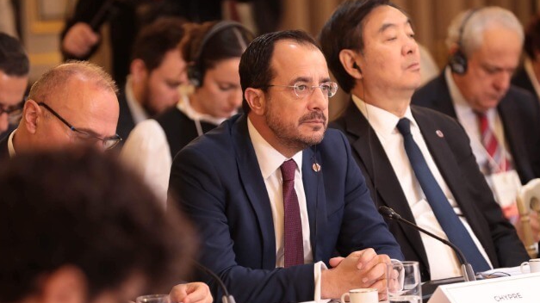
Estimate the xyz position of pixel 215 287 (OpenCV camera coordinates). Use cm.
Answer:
(-14, 34, 455)

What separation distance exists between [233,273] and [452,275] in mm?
1190

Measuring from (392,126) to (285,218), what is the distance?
43.8 inches

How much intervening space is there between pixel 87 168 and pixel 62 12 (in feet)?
31.4

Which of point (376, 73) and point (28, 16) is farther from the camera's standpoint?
point (28, 16)

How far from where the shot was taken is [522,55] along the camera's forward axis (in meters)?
11.8

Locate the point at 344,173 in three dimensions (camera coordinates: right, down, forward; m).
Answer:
(0.21, 0.06, 5.16)

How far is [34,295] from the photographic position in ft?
5.58

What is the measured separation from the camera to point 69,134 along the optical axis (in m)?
4.77

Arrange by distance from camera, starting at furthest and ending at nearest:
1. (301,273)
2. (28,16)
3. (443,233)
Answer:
(28,16) → (443,233) → (301,273)

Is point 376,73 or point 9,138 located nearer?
point 9,138

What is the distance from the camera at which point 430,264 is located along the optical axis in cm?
551

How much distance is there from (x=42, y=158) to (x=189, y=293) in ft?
7.31

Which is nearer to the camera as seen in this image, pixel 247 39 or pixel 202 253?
pixel 202 253

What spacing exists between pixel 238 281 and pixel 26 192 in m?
2.83

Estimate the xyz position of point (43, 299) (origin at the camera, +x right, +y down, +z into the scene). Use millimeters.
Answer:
(-210, 138, 1695)

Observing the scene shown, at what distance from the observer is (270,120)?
5000 millimetres

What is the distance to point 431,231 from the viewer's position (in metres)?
5.60

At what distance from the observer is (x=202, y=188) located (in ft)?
15.5

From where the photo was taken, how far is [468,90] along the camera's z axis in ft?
27.0

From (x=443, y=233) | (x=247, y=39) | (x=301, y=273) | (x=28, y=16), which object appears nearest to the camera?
(x=301, y=273)

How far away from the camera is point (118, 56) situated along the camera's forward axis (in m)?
9.52

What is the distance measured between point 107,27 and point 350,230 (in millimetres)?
5730
